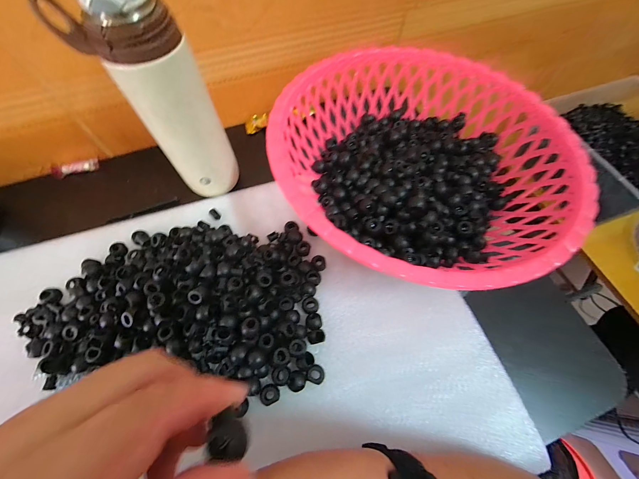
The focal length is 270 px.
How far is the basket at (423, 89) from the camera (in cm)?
30.4
